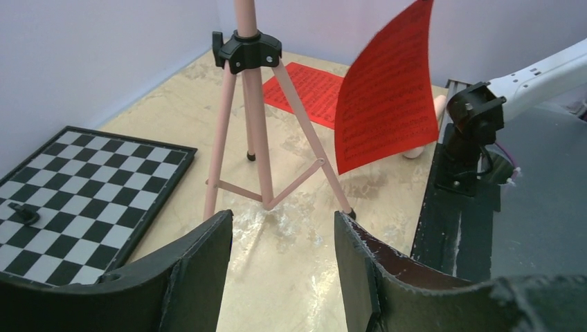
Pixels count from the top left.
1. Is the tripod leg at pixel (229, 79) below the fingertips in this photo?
no
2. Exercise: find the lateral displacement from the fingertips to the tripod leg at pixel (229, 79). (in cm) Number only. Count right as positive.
-6.0
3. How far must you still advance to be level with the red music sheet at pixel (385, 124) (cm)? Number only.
29.8
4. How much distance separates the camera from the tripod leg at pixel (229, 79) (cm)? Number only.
29.7
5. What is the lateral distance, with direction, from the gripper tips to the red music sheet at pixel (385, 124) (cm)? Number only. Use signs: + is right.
+15.3
